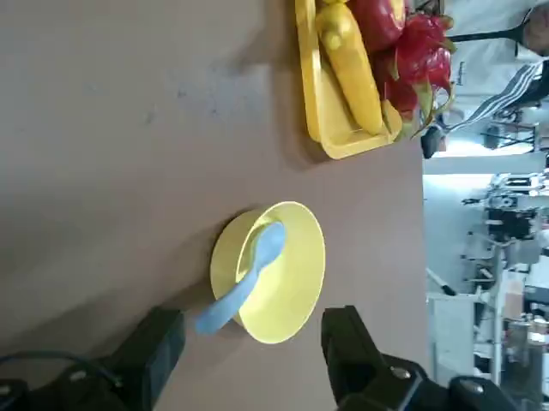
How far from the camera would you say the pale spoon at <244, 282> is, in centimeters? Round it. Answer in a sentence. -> The distance from the camera to the pale spoon at <244, 282> is 23 cm.
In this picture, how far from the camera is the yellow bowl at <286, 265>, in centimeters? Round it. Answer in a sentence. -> The range from the camera to the yellow bowl at <286, 265> is 34 cm.
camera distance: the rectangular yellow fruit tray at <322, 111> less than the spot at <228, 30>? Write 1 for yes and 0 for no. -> 0
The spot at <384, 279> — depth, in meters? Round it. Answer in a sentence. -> From the lens, the spot at <384, 279> is about 0.57 m away.
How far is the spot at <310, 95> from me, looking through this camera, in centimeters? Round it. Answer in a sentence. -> Relative to the camera, the spot at <310, 95> sits at a depth of 34 cm.
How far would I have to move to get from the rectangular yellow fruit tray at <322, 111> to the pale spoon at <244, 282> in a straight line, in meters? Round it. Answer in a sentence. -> Between the rectangular yellow fruit tray at <322, 111> and the pale spoon at <244, 282>, the distance is 0.19 m.
